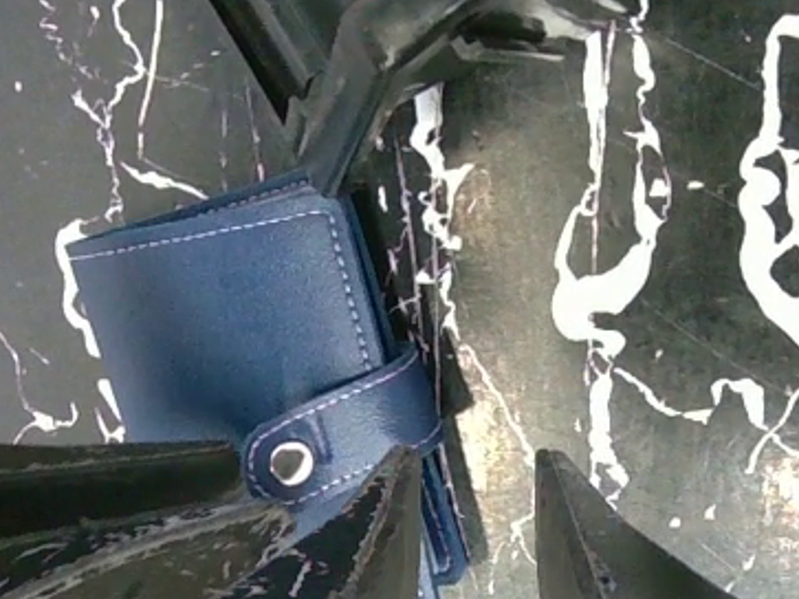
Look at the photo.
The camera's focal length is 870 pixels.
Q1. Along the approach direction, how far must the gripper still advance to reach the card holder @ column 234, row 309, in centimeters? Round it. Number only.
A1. 5

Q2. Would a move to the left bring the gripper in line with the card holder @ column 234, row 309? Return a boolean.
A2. True

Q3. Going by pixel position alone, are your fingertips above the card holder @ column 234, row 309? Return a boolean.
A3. False

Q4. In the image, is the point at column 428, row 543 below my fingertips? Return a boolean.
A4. True

